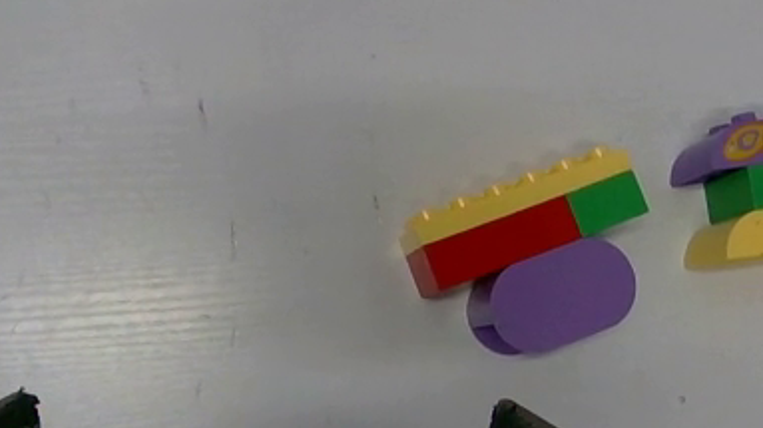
(1) Scanning the photo from left to right, which object comes up first: the green plastic block at column 742, row 192 or the green brick at column 608, row 202?
1: the green brick
2: the green plastic block
Solution: 1
(2) In image pixels, stepping by dx = x of the green brick at column 608, row 202 minus x of the green plastic block at column 742, row 192 moves you which way, right or left?
1: right
2: left
Solution: 2
